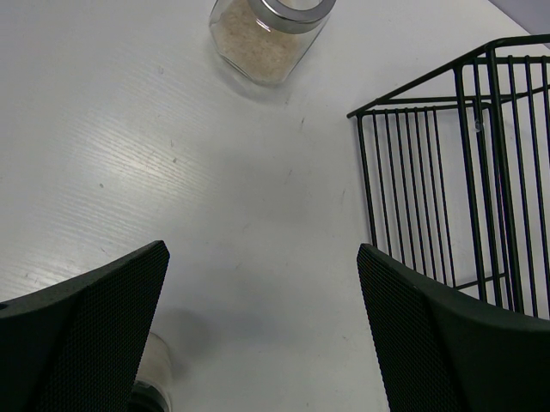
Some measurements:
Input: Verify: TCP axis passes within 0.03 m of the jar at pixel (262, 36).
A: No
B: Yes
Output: B
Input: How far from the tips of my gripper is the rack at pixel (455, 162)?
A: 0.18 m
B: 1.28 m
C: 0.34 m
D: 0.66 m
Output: C
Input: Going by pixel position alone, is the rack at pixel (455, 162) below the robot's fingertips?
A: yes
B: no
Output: B
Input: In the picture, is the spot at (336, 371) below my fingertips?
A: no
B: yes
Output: B
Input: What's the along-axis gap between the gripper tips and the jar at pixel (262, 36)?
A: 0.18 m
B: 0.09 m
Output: A
